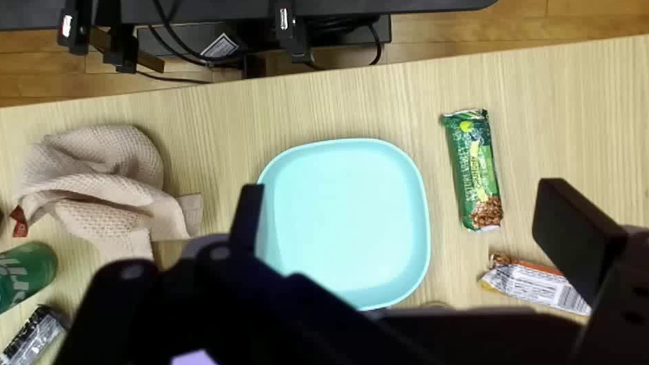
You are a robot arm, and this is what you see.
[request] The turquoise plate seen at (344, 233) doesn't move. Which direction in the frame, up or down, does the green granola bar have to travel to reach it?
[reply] Down.
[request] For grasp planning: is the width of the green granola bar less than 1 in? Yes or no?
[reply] No.
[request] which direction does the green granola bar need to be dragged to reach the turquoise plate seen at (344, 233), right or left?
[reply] Left.
